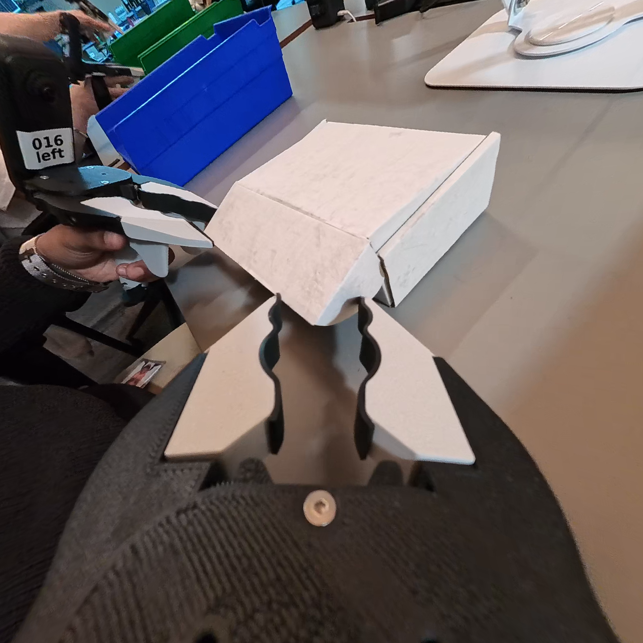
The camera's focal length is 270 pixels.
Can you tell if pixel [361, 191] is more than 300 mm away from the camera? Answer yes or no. no
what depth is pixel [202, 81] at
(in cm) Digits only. 37.2
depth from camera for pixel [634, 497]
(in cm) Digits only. 10.5
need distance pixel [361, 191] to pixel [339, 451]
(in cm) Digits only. 15.2
